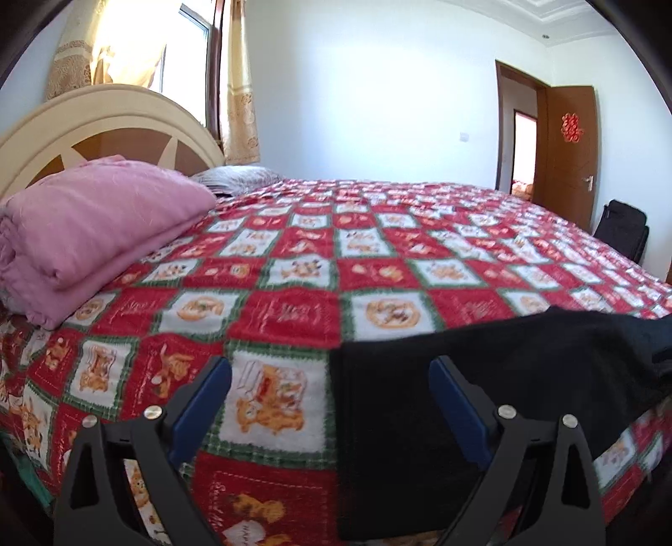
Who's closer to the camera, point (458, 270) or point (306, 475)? point (306, 475)
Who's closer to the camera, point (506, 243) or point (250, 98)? point (506, 243)
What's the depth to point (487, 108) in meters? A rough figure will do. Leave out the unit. 1.8
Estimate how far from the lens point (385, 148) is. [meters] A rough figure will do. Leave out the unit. 2.1
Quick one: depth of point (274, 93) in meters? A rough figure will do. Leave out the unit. 1.8
